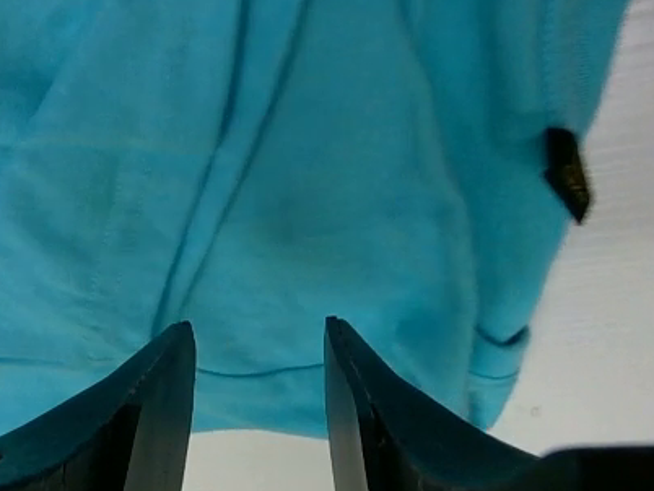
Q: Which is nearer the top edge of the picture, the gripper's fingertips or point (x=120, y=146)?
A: Point (x=120, y=146) is nearer the top of the picture than the gripper's fingertips.
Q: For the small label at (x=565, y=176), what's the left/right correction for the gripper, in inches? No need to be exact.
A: 3 inches to the right.
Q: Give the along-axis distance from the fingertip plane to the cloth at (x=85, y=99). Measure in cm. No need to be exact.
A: Roughly 5 centimetres.
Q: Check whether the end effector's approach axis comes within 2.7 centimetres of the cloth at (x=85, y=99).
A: No.
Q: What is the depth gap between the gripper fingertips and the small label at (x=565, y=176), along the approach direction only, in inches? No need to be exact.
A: Roughly 1 inch.
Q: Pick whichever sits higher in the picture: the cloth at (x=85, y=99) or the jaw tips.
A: The cloth at (x=85, y=99) is higher in the picture.
